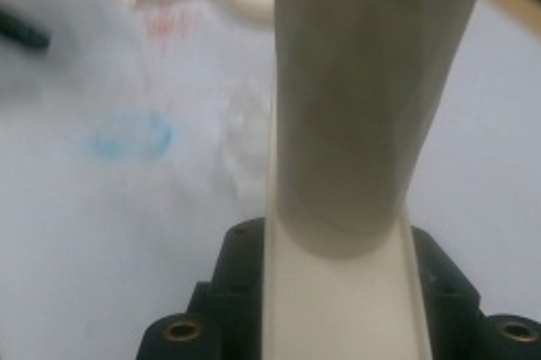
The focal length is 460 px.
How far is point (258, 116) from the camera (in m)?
0.338
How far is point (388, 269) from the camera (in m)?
0.085
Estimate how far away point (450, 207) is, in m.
0.304
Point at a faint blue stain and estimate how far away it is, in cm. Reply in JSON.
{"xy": [133, 137], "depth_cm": 31.2}
